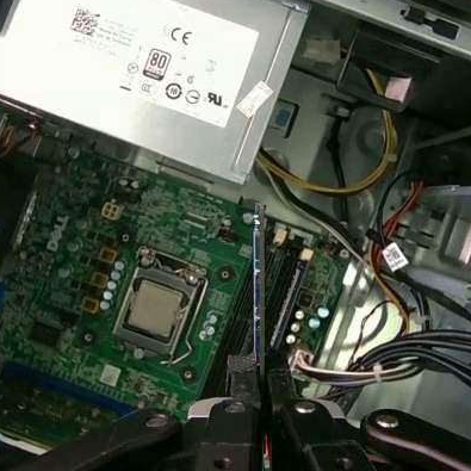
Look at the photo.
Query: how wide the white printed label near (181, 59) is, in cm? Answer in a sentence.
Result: To fit around the white printed label near (181, 59), the fingers should spread 4.3cm.
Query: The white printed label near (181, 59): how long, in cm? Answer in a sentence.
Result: Physically, the white printed label near (181, 59) is about 7.6cm in length.
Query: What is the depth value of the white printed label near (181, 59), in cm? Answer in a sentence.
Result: Judging by eye, the white printed label near (181, 59) is 19.4cm from the camera.
